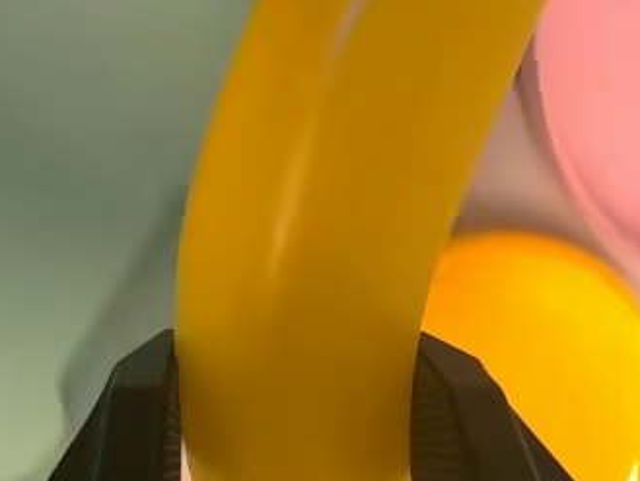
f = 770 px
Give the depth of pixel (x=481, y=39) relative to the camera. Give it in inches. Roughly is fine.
4
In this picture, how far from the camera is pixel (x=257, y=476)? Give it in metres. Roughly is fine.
0.11
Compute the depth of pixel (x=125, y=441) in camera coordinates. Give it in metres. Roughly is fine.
0.09
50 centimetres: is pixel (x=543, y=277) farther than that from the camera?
No.
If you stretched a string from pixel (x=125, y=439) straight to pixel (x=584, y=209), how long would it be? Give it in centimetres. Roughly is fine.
21
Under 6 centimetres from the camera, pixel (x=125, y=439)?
No.
